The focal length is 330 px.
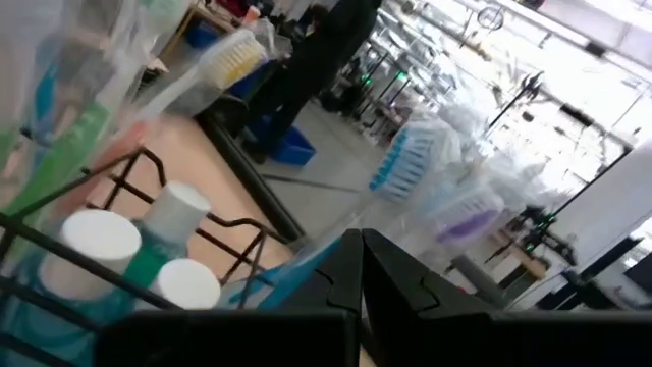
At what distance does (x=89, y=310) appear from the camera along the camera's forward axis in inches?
4.09

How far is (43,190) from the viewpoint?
0.106m

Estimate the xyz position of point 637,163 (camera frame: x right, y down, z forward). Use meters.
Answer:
(2.771, -0.200, 2.922)

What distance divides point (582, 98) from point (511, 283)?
2.314m

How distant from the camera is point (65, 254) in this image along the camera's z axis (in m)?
0.090

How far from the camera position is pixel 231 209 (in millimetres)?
351

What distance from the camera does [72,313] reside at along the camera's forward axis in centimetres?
9.9

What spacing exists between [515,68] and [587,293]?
2678mm

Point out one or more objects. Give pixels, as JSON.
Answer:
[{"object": "clear-wrapped blue toothbrush", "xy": [295, 270]}]

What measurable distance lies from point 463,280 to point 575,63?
2.735 m

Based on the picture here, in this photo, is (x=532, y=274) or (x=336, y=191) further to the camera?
(x=336, y=191)

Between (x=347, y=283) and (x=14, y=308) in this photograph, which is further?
(x=14, y=308)

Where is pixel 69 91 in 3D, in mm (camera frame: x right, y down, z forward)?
(-86, -31, 108)

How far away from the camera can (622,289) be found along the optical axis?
2299mm

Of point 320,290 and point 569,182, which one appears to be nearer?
point 320,290

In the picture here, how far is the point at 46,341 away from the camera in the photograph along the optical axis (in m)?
0.108

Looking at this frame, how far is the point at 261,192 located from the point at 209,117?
5.78 inches

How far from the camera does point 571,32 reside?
3306 mm
